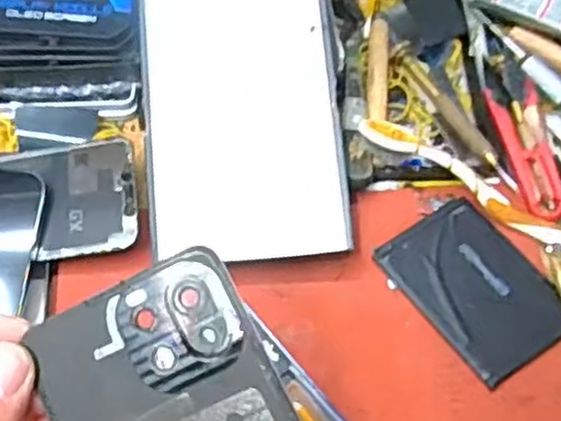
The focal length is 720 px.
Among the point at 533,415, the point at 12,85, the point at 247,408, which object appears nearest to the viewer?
the point at 247,408

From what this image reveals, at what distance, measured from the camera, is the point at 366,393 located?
0.353 m

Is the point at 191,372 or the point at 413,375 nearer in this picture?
the point at 191,372

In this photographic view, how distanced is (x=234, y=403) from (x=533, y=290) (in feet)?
0.715

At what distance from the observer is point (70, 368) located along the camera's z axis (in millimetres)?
216

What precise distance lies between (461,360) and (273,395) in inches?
6.96

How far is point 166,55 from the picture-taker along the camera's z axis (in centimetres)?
40.5

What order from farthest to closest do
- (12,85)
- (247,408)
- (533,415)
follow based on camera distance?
(12,85)
(533,415)
(247,408)

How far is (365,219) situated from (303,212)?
3.5 centimetres

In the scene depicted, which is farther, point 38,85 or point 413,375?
point 38,85

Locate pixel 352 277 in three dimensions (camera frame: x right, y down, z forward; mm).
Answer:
(36, 35, 384)

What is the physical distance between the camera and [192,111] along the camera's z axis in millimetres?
403

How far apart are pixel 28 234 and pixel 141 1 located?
14.8 centimetres

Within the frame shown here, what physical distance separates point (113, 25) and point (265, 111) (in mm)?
99

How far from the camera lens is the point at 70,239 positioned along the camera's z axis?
1.190 ft

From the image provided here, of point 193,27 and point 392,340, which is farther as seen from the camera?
point 193,27

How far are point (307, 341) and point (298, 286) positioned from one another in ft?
0.098

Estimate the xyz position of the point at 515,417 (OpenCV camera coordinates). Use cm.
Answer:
(10.7, 9.7, 35.5)

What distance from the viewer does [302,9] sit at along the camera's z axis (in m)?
0.418

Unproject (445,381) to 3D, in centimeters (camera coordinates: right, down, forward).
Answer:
(7.7, 8.2, 36.0)

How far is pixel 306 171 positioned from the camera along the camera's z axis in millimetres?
398

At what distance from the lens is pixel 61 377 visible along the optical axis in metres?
0.216

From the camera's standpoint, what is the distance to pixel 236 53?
41.3 cm
